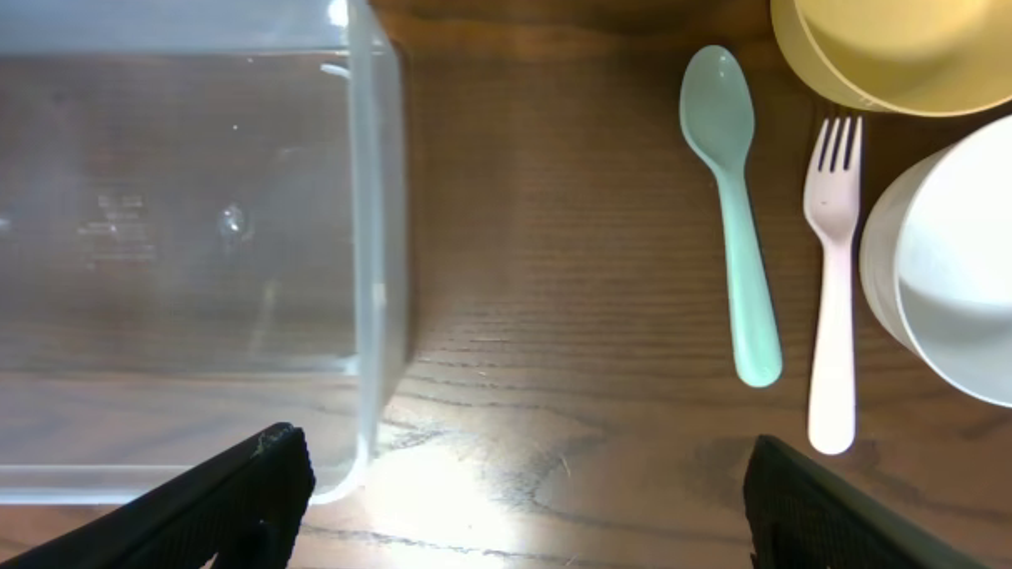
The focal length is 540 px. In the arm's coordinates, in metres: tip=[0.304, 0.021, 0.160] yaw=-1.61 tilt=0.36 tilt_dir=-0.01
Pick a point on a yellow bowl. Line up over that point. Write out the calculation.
Yellow bowl: pixel (909, 39)
Going straight down, the gripper lands at: (526, 324)
Offset right in the picture ≈ 0.177 m
Offset up in the picture ≈ 0.135 m
Picture right, in the arm's axes = (cos(yaw), sin(yaw)) = (cos(-1.61), sin(-1.61)) = (-0.039, -0.999)
Picture up, in the arm's axes = (-sin(yaw), cos(yaw)) = (0.999, -0.039)
Move = offset right × picture right + offset up × picture up = 0.177 × (-0.039, -0.999) + 0.135 × (0.999, -0.039) = (0.128, -0.182) m
New position = tip + move = (0.304, 0.021) + (0.128, -0.182) = (0.432, -0.161) m
Distance to move = √(0.128² + (-0.182)²) = 0.223 m
Already lined up (within 0.02 m)? 0.223 ≥ 0.02, so no
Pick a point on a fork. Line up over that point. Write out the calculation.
Fork: pixel (834, 279)
Going straight down, the gripper lands at: (526, 324)
Offset right in the picture ≈ 0.147 m
Offset up in the picture ≈ 0.024 m
Picture right, in the arm's axes = (cos(yaw), sin(yaw)) = (cos(-1.61), sin(-1.61)) = (-0.039, -0.999)
Picture up, in the arm's axes = (-sin(yaw), cos(yaw)) = (0.999, -0.039)
Move = offset right × picture right + offset up × picture up = 0.147 × (-0.039, -0.999) + 0.024 × (0.999, -0.039) = (0.018, -0.148) m
New position = tip + move = (0.304, 0.021) + (0.018, -0.148) = (0.322, -0.127) m
Distance to move = √(0.018² + (-0.148)²) = 0.149 m
Already lined up (within 0.02 m)? 0.149 ≥ 0.02, so no
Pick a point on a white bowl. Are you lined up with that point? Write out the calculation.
White bowl: pixel (977, 264)
Going straight down, the gripper lands at: (526, 324)
Offset right in the picture ≈ 0.216 m
Offset up in the picture ≈ 0.031 m
Picture right, in the arm's axes = (cos(yaw), sin(yaw)) = (cos(-1.61), sin(-1.61)) = (-0.039, -0.999)
Picture up, in the arm's axes = (-sin(yaw), cos(yaw)) = (0.999, -0.039)
Move = offset right × picture right + offset up × picture up = 0.216 × (-0.039, -0.999) + 0.031 × (0.999, -0.039) = (0.023, -0.217) m
New position = tip + move = (0.304, 0.021) + (0.023, -0.217) = (0.327, -0.196) m
Distance to move = √(0.023² + (-0.217)²) = 0.218 m
Lined up (within 0.02 m)? 0.218 ≥ 0.02, so no
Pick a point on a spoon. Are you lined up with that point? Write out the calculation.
Spoon: pixel (736, 212)
Going straight down, the gripper lands at: (526, 324)
Offset right in the picture ≈ 0.099 m
Offset up in the picture ≈ 0.055 m
Picture right, in the arm's axes = (cos(yaw), sin(yaw)) = (cos(-1.61), sin(-1.61)) = (-0.039, -0.999)
Picture up, in the arm's axes = (-sin(yaw), cos(yaw)) = (0.999, -0.039)
Move = offset right × picture right + offset up × picture up = 0.099 × (-0.039, -0.999) + 0.055 × (0.999, -0.039) = (0.051, -0.101) m
New position = tip + move = (0.304, 0.021) + (0.051, -0.101) = (0.355, -0.080) m
Distance to move = √(0.051² + (-0.101)²) = 0.113 m
Lined up (within 0.02 m)? 0.113 ≥ 0.02, so no
